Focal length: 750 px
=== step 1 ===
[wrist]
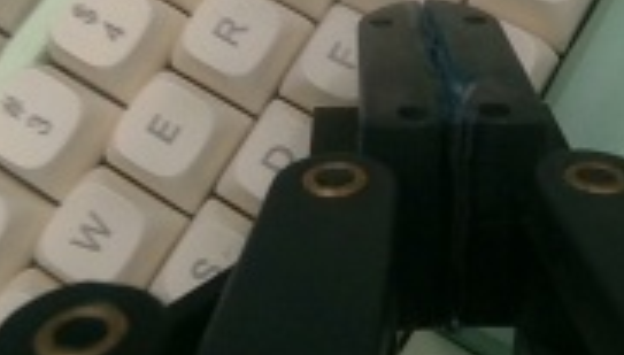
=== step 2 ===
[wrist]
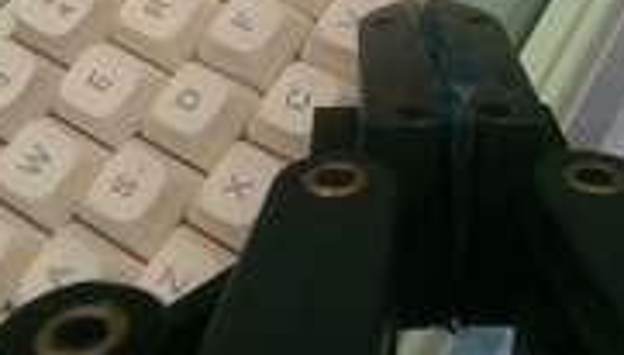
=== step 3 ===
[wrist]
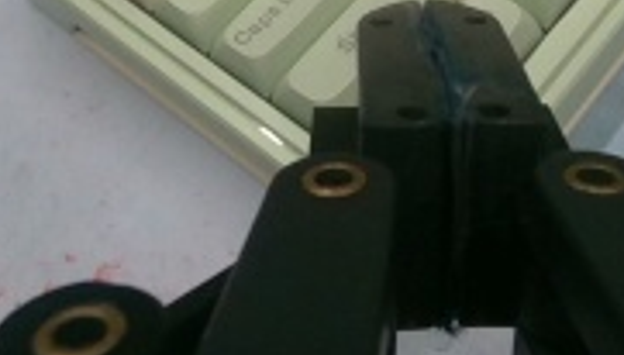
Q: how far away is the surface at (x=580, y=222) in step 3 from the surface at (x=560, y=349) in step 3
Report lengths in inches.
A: 0.7 in
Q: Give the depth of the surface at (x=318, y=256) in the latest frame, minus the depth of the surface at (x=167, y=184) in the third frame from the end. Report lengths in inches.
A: -1.9 in
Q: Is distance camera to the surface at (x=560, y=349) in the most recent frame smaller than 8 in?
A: yes
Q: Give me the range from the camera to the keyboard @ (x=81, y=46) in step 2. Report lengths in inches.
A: 6.0 in
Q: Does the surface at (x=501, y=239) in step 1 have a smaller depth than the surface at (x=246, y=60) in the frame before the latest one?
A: yes
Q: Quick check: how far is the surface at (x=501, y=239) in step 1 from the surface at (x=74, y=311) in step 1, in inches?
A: 1.8 in
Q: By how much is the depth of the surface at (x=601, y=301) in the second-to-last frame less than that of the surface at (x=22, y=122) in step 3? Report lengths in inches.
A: 5.6 in
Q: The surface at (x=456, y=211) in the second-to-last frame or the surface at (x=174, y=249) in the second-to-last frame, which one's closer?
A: the surface at (x=456, y=211) in the second-to-last frame
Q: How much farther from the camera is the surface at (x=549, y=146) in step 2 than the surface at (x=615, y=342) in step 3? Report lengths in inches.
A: 0.9 in
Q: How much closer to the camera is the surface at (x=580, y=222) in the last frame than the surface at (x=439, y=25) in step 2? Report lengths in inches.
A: 1.3 in
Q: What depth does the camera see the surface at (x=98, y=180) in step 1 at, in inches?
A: 4.7 in
